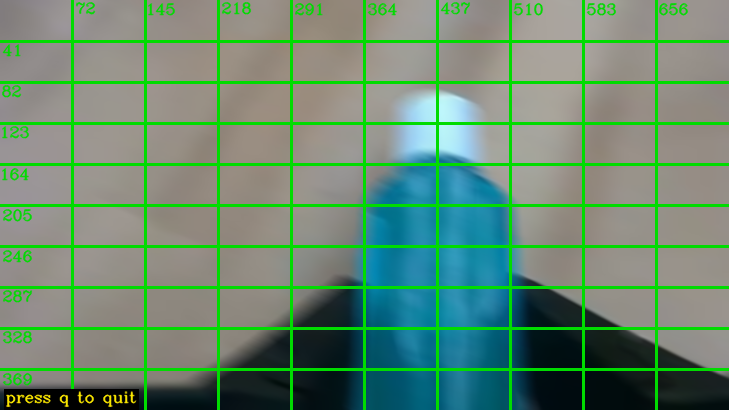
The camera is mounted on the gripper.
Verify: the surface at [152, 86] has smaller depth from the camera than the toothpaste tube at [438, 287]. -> no
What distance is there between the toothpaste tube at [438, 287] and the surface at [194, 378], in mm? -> That's roughly 75 millimeters.
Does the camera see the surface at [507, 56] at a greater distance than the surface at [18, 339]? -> yes
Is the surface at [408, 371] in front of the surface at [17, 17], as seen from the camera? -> yes
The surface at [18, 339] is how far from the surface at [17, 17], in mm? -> 118 millimeters
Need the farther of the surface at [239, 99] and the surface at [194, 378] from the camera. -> The surface at [239, 99], I'd say.
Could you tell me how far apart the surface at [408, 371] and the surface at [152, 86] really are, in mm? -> approx 131 millimeters
